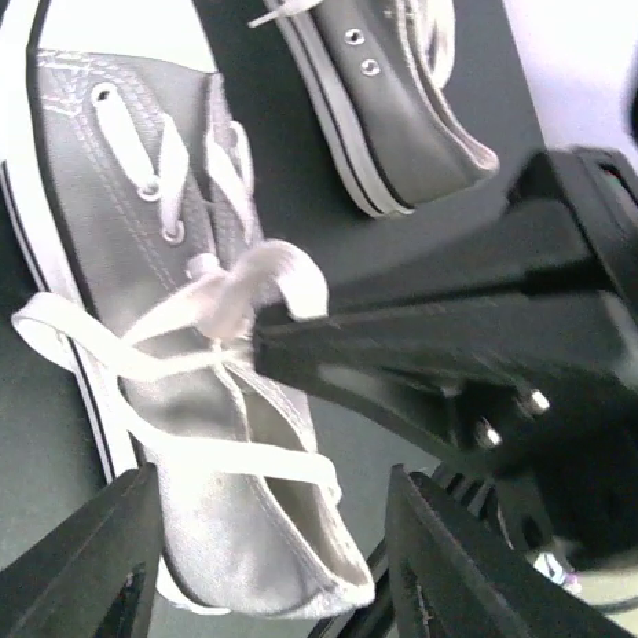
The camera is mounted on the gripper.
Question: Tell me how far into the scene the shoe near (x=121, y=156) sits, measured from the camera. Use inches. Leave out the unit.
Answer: 6.8

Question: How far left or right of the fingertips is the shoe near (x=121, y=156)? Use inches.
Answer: left by 2.0

